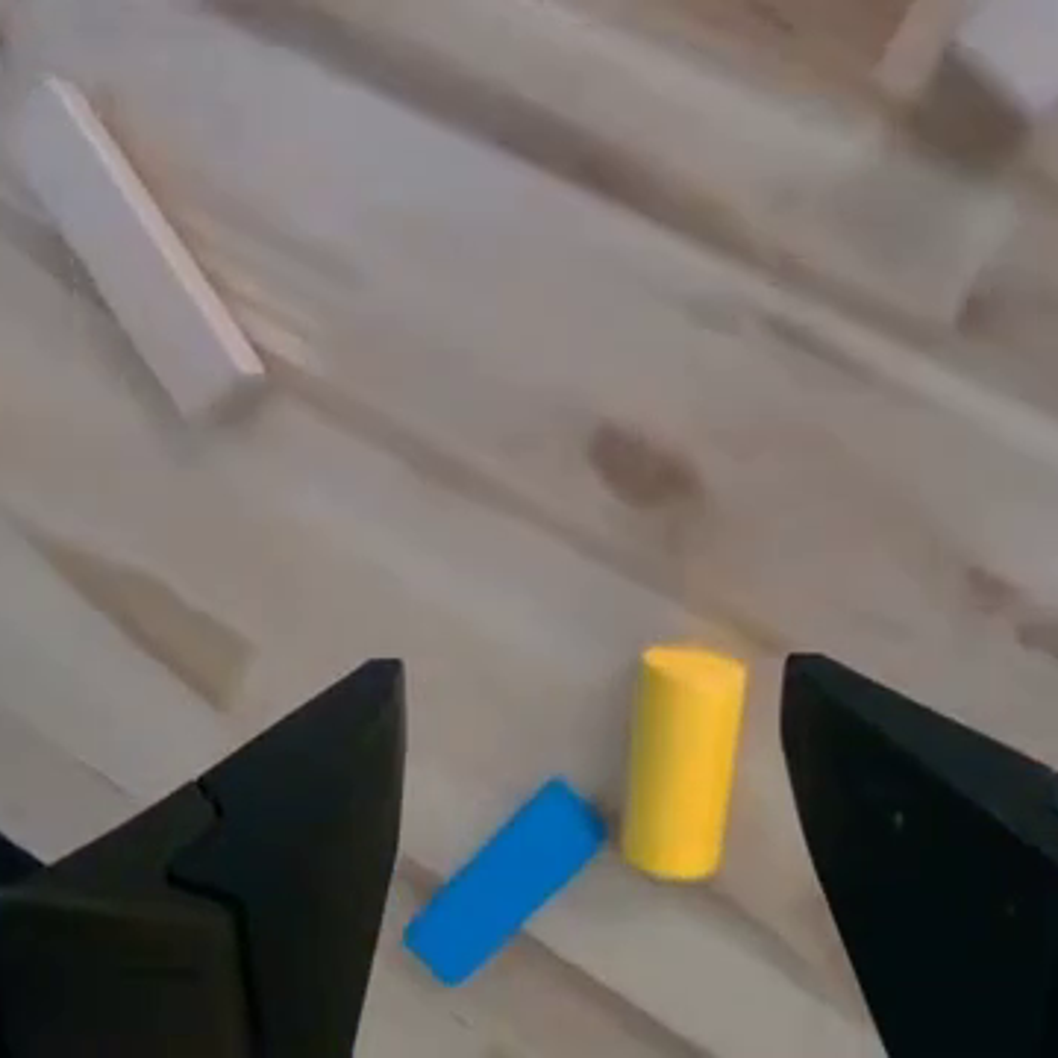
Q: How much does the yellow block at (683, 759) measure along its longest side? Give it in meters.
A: Roughly 0.066 meters.
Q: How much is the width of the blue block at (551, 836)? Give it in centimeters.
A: Around 2.4 centimeters across.
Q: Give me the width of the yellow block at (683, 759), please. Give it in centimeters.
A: 2.9 centimeters wide.
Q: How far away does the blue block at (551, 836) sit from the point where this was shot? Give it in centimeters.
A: Somewhere near 29.4 centimeters.
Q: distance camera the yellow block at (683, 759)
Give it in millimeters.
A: The yellow block at (683, 759) sits about 270 millimeters away.
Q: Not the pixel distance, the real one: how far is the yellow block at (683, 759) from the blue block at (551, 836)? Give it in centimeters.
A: Just about 5.3 centimeters.
